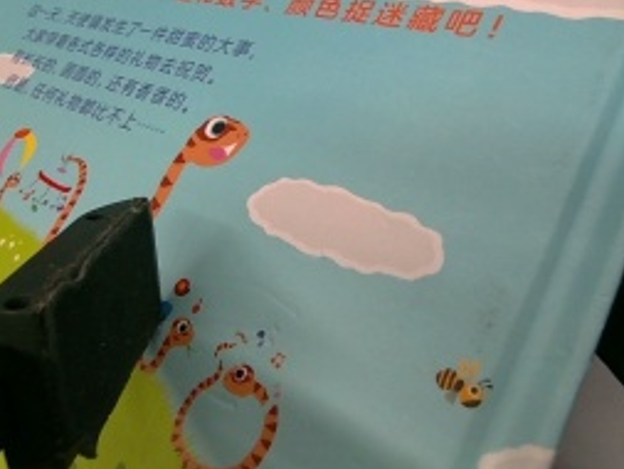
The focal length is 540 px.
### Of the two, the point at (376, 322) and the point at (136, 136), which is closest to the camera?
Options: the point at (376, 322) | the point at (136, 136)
the point at (376, 322)

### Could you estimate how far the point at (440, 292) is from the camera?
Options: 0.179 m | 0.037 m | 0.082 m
0.082 m

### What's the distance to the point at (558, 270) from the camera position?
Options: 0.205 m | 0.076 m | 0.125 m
0.076 m

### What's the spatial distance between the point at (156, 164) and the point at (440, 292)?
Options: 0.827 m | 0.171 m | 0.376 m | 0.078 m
0.078 m

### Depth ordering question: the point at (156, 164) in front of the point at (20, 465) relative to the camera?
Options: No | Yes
No

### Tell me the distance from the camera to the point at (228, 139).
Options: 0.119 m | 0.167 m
0.119 m

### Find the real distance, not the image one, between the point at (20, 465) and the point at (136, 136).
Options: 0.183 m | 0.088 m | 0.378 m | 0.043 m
0.088 m

